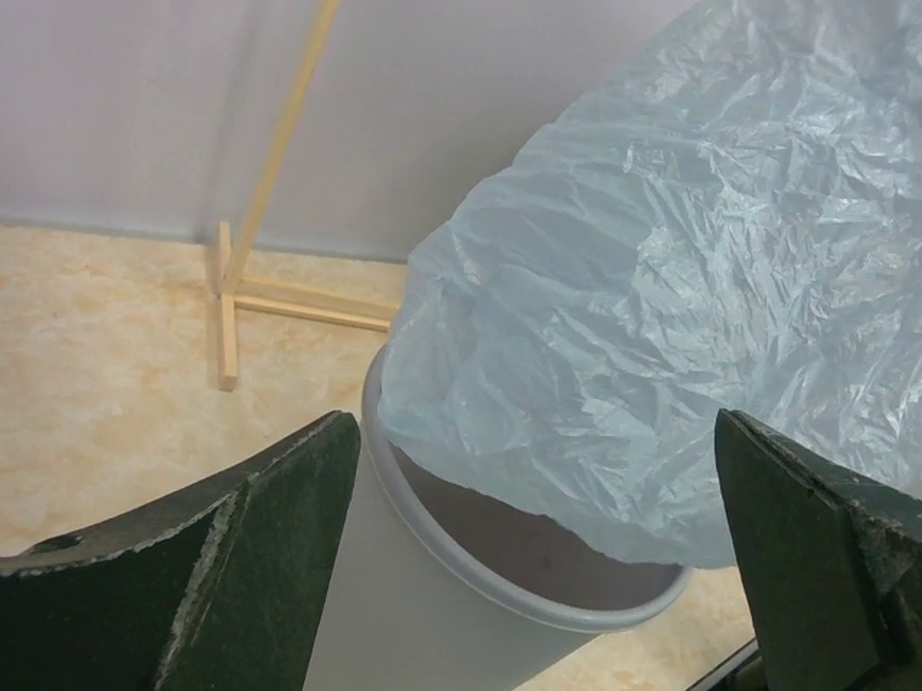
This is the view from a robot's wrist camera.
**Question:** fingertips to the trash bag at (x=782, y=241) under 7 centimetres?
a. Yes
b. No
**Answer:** b

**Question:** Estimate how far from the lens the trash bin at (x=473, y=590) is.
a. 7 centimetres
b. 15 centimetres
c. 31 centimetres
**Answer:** c

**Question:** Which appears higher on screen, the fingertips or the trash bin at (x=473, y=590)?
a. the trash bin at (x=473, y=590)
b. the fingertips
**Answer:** b

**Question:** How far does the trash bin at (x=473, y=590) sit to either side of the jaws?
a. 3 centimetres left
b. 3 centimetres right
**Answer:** a

